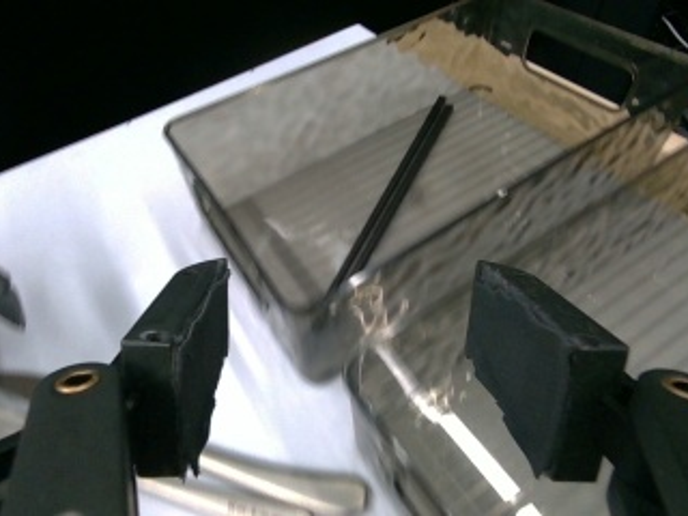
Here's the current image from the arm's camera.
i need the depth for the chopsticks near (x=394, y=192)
31.9 centimetres
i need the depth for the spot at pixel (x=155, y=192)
34.2 centimetres
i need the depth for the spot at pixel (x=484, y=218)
21.4 centimetres
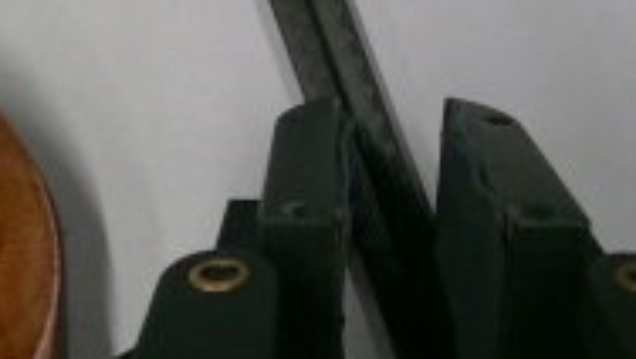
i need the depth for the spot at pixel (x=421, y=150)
10.3 centimetres
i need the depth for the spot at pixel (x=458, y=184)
8.3 centimetres
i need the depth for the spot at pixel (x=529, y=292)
7.0 centimetres
